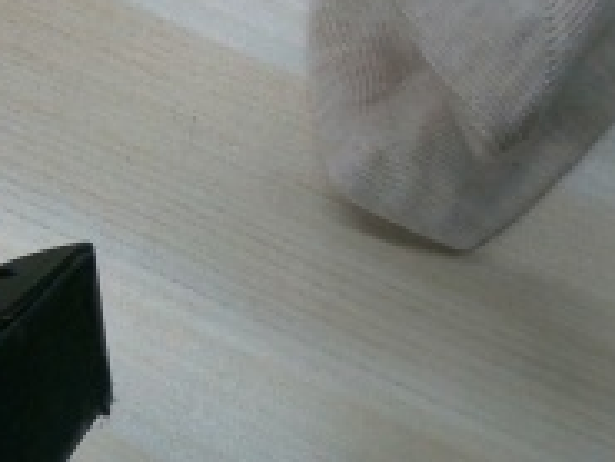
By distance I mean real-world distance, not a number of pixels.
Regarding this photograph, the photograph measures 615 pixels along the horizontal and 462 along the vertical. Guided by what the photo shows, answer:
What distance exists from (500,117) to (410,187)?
0.022m

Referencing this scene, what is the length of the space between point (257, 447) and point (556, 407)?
0.195 feet

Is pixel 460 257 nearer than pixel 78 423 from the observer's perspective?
No

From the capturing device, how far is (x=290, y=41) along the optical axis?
149 mm

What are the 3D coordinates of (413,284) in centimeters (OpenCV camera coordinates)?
(2.1, 1.1, 14.2)

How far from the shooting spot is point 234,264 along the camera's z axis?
149 mm

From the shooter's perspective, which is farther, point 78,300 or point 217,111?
point 217,111

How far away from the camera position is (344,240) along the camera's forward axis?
145mm

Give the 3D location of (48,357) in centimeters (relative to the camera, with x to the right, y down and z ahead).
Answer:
(-2.7, 1.3, 8.0)

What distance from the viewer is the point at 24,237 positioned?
15.7 centimetres

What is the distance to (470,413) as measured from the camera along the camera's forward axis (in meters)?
0.139

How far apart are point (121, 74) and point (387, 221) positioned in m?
0.063

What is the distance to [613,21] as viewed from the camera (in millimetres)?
136

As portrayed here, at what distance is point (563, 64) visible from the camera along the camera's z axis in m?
0.135

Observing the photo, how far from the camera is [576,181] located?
13.7 cm

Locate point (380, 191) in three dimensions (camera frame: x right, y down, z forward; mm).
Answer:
(15, -8, 144)

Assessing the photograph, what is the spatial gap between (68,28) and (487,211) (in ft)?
0.312

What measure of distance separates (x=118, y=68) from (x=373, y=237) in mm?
64

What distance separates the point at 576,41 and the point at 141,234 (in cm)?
9.6

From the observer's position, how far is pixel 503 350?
0.139 meters
